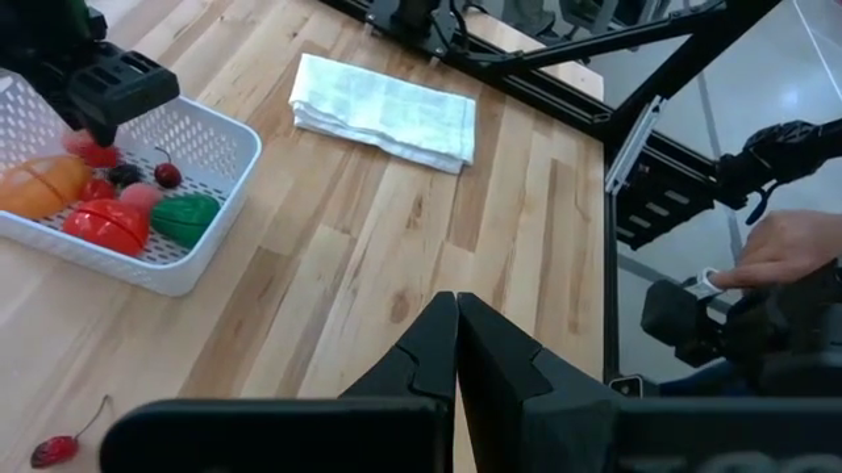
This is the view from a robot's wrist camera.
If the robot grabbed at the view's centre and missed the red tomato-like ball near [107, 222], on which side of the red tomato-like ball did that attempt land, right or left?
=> Right
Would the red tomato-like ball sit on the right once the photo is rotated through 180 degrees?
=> Yes
